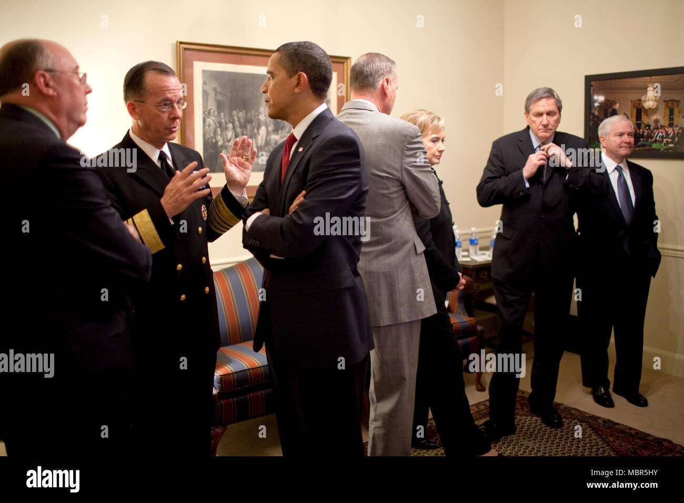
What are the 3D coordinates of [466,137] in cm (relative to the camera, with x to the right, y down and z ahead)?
(118, -108, 542)

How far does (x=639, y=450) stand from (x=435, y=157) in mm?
1985

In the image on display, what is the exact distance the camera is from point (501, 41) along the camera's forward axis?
5566 millimetres

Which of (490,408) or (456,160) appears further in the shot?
(456,160)

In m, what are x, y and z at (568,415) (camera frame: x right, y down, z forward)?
(1.45, 1.05, 3.69)

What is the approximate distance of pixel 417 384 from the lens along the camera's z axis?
2.94m

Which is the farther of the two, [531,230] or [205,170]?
[531,230]

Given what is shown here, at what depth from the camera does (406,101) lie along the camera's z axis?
195 inches

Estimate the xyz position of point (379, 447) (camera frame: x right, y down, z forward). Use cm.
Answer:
(16, 85, 249)

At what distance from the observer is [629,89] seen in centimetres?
453

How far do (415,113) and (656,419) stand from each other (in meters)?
2.48

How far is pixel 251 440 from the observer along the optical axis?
11.7 ft

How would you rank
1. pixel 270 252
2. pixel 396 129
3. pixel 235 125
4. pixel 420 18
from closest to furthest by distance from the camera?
pixel 270 252 < pixel 396 129 < pixel 235 125 < pixel 420 18

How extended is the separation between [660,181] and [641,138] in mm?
365

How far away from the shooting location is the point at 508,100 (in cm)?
562

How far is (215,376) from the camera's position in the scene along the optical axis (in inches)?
123

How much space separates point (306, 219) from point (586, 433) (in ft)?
8.53

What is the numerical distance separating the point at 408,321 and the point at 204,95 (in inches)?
91.6

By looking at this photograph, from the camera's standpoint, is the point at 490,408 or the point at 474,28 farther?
the point at 474,28

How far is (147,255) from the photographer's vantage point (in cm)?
164

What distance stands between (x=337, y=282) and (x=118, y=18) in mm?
2668

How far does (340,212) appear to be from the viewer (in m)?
1.81
